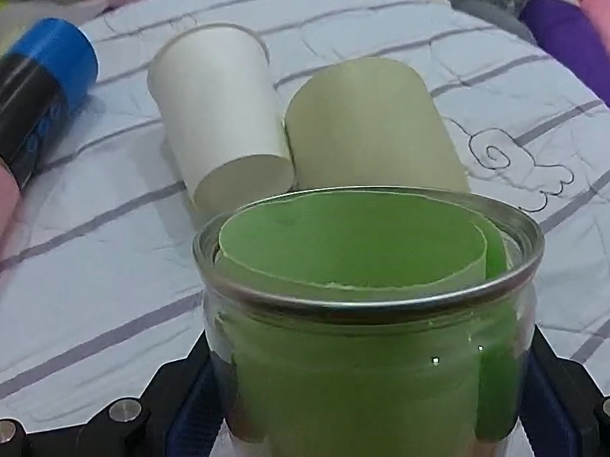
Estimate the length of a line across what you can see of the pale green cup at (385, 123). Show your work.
True size ≈ 7.6 cm
Opposite edges: (284, 121), (444, 125)
Size in pixels = √((444 - 284)² + (125 - 121)²) = 160 px
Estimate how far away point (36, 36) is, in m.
0.22
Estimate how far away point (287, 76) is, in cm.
31.7
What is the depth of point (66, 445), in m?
0.07
